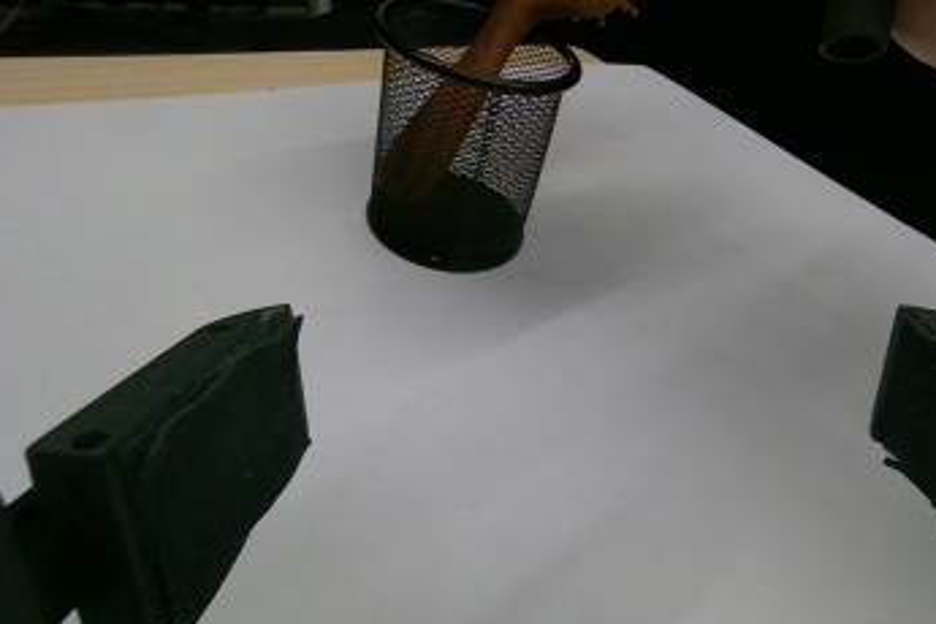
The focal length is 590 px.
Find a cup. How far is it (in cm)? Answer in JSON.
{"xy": [465, 120], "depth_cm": 23.8}
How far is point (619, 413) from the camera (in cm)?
25.3
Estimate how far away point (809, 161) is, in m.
0.62
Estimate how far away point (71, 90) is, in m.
0.34
